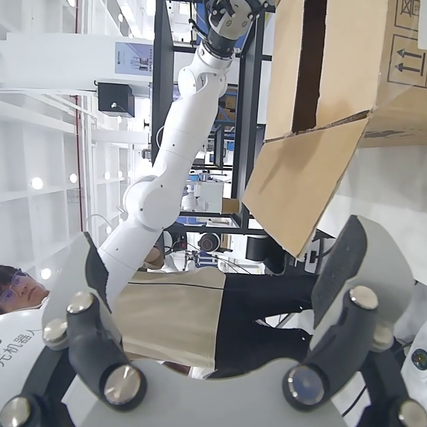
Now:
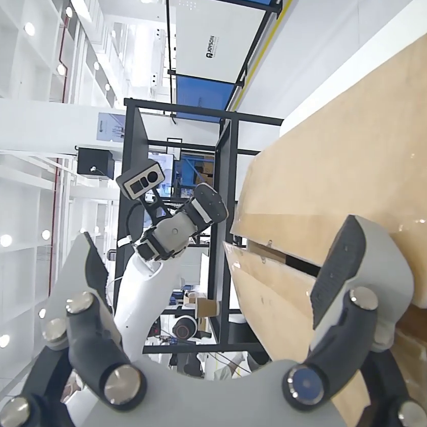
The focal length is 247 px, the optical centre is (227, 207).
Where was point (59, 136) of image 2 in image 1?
[77, 71]
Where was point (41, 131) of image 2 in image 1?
[62, 64]
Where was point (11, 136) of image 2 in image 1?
[34, 69]
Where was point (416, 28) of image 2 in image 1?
out of view
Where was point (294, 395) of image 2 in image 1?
on the gripper
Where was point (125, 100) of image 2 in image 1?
out of view
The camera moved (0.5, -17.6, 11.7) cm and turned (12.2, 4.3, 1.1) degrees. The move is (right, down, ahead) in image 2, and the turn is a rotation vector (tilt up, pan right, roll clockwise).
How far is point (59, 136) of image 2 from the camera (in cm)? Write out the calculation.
Same point in image 1: (77, 71)
Lens distortion: too large to triangulate
Depth: about 341.4 cm
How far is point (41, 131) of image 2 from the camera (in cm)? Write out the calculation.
Same point in image 1: (62, 64)
Lens distortion: too large to triangulate
Depth: about 334.6 cm
